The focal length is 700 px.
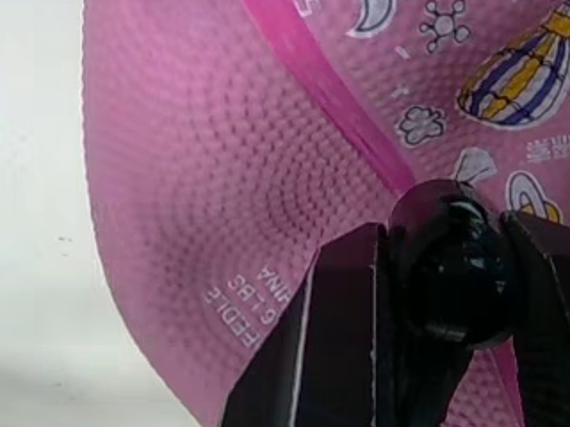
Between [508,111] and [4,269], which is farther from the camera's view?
[4,269]

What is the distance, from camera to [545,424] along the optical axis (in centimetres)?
7.2

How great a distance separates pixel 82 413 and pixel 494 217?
11.2 cm

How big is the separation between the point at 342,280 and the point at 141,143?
0.111ft

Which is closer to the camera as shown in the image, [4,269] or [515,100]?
[515,100]

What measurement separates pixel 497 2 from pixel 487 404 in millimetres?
58

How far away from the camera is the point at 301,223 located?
103 mm

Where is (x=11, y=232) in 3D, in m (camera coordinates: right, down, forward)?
(-0.060, 0.004, 0.162)

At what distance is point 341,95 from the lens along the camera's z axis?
9.4 cm

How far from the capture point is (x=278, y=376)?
2.68 inches

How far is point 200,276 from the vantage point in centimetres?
10.2

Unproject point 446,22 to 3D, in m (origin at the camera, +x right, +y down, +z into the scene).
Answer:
(0.022, -0.027, 0.094)

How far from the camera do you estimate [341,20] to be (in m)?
0.089

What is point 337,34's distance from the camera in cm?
9.0

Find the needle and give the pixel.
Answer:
(447, 260)

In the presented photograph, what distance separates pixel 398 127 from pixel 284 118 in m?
0.017

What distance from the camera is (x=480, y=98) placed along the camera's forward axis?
10.3 centimetres
